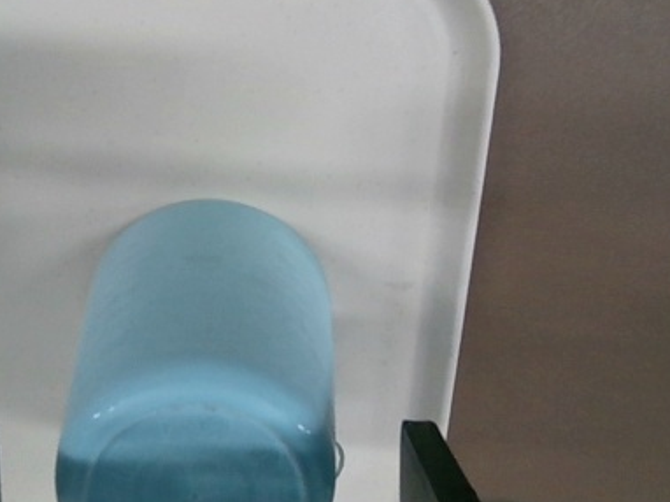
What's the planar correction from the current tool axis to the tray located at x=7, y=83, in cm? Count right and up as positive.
-5.7, 8.7
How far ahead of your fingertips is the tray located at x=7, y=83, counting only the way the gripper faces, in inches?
1.4
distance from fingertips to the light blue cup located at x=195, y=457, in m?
0.040
